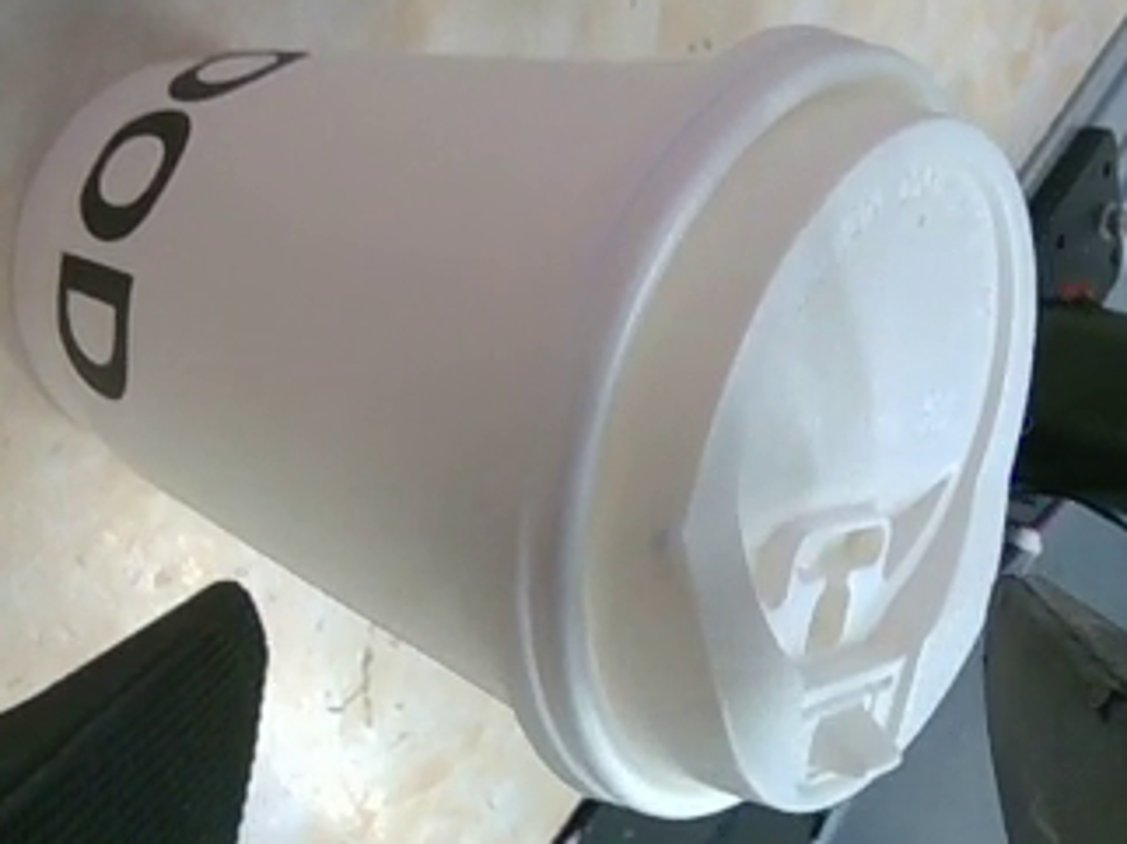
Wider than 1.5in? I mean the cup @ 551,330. yes
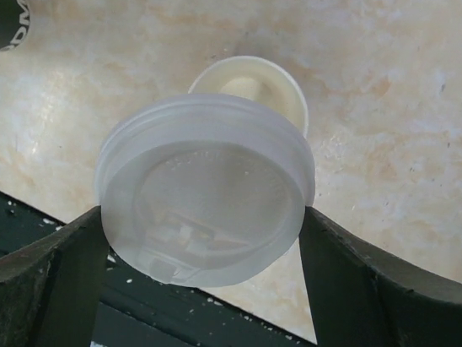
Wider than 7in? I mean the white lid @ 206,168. no
